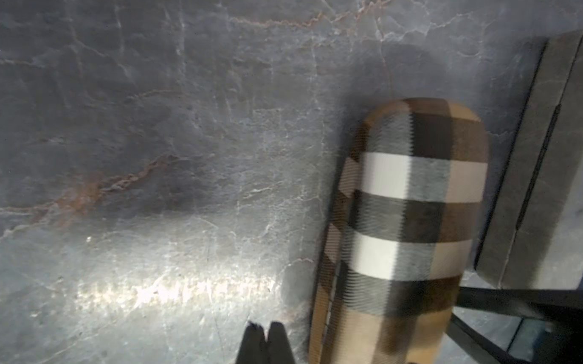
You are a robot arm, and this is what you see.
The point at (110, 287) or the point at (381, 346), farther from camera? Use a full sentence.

Of the point at (110, 287) and the point at (381, 346), the more remote from the camera is the point at (381, 346).

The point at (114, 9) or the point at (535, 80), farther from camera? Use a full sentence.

Of the point at (114, 9) and the point at (535, 80), the more remote from the camera is the point at (535, 80).

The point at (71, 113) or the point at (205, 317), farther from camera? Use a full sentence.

Of the point at (71, 113) and the point at (205, 317), the more remote from the camera is the point at (205, 317).

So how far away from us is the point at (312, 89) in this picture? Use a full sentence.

In this image, the depth of the point at (312, 89) is roughly 13.3 cm.

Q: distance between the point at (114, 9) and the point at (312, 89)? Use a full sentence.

Measured point to point, the point at (114, 9) and the point at (312, 89) are 8.3 cm apart.

